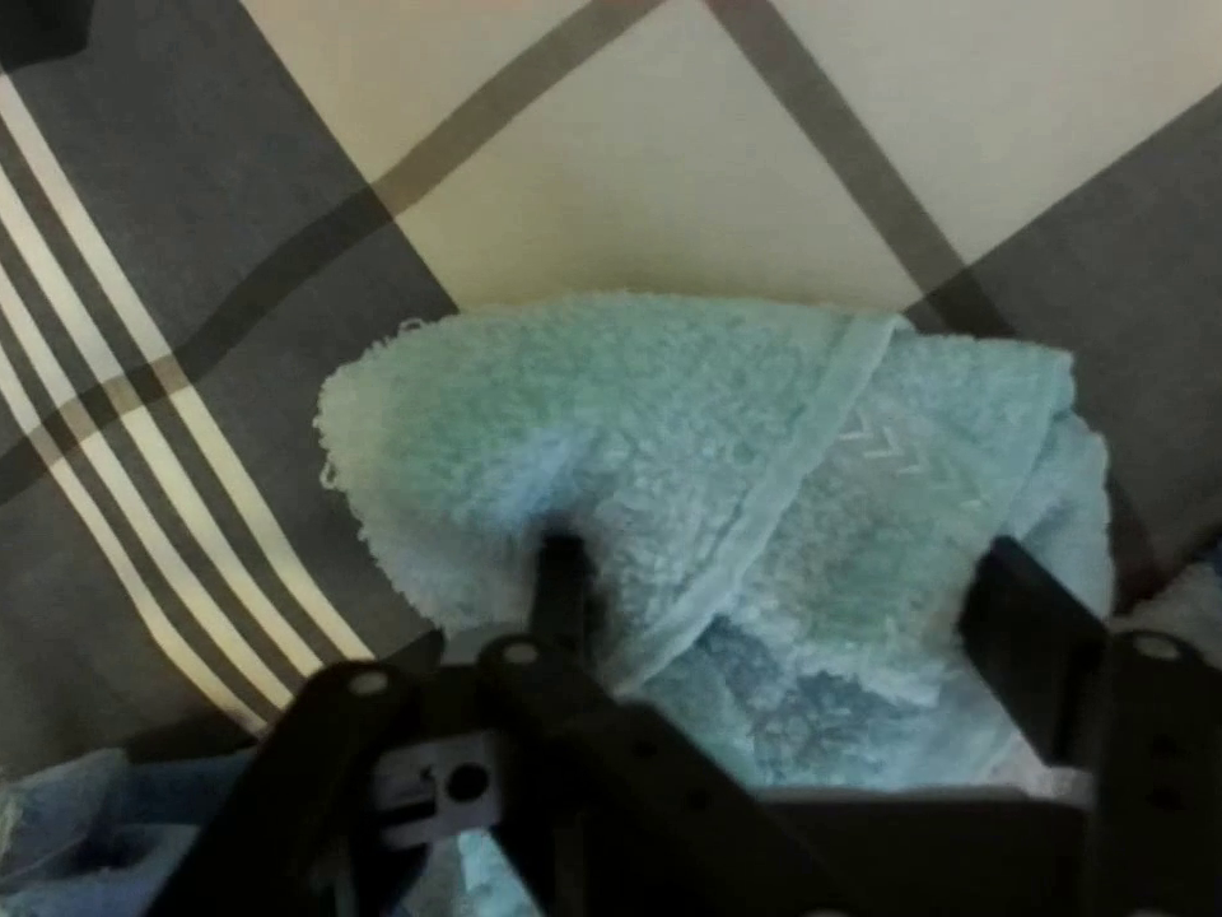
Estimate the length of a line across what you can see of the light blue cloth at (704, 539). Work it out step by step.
Physical span: about 13.5 cm
Endpoints: (359, 523), (1112, 559)
Apparent span = sqrt((1112 - 359)^2 + (559 - 523)^2) = 754 px
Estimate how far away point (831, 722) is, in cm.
15.1
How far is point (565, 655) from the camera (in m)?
0.120
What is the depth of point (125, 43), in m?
0.200
